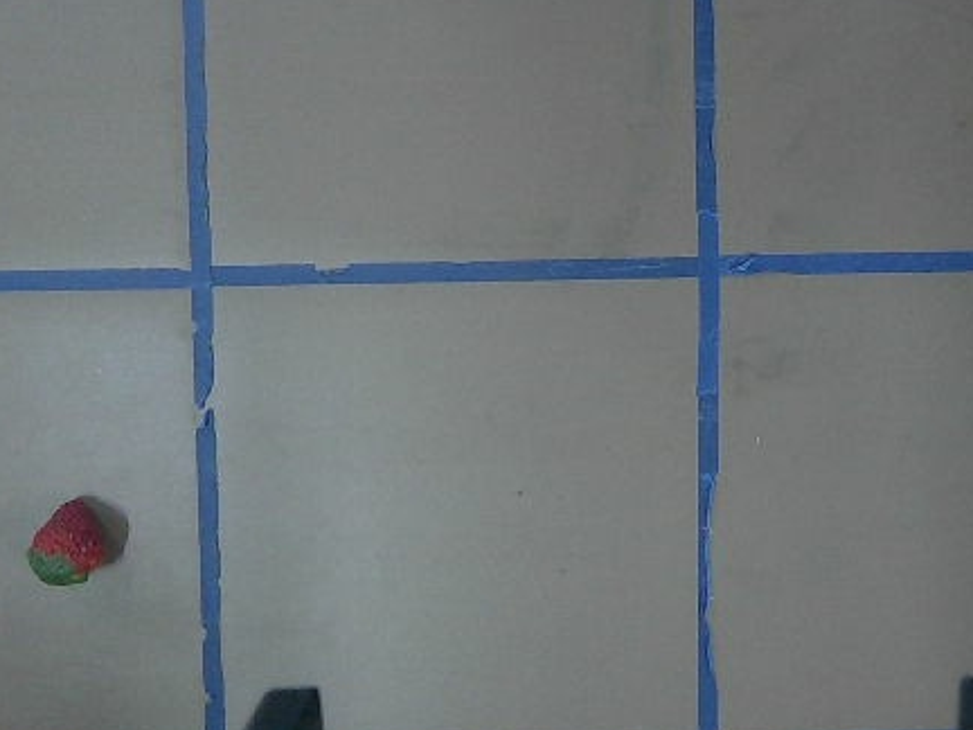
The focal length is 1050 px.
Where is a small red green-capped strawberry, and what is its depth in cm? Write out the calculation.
Pixel: (68, 544)
Endpoints: (45, 522), (91, 568)
Size in the image = sqrt((91 - 45)**2 + (568 - 522)**2) = 65 px
Actual size ~ 3.1 cm
Distance = focal length * actual size / size in the image = 1050 * 3.1 / 65 = 50.1 cm
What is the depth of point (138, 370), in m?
0.504
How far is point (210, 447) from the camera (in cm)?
50.7
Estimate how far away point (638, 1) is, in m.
0.496
